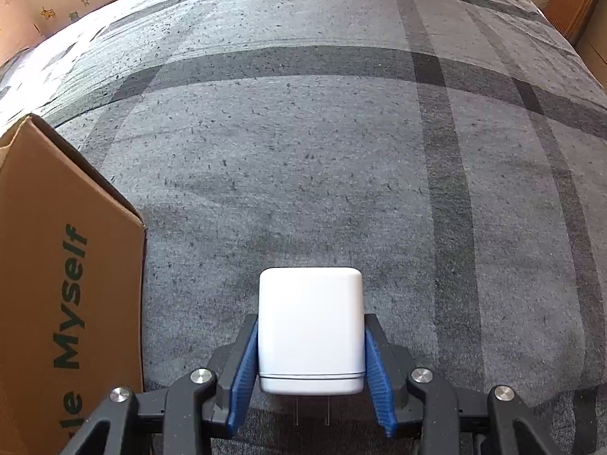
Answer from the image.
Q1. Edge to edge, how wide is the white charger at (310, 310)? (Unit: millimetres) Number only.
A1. 39

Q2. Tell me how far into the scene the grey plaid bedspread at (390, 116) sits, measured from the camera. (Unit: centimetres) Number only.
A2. 18.9

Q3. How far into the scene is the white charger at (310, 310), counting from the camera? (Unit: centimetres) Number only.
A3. 10.1

